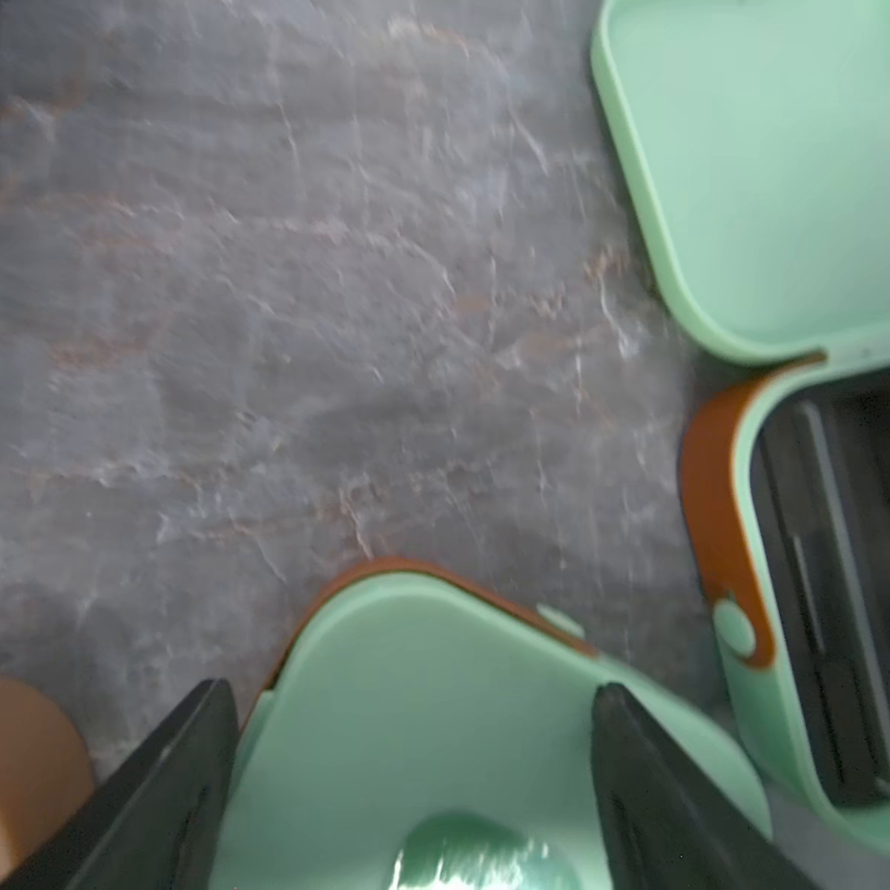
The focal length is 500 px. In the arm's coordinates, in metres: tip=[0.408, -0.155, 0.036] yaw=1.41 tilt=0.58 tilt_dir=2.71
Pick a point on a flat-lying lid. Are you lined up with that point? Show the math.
Flat-lying lid: at (826, 196)
Where the gripper would land: (407, 715)
Gap right in the picture ≈ 0.126 m
Gap up in the picture ≈ 0.118 m
Picture right, in the arm's axes = (cos(yaw), sin(yaw)) = (cos(1.41), sin(1.41)) = (0.160, 0.987)
Picture up, in the arm's axes = (-sin(yaw), cos(yaw)) = (-0.987, 0.160)
Move = gap right × picture right + gap up × picture up = 0.126 × (0.160, 0.987) + 0.118 × (-0.987, 0.160) = (-0.096, 0.143) m
Goal = tip + move = (0.408, -0.155) + (-0.096, 0.143) = (0.312, -0.012) m
Distance to move = √((-0.096)² + 0.143²) = 0.172 m
Lined up (within 0.02 m)? 0.172 ≥ 0.02, so no
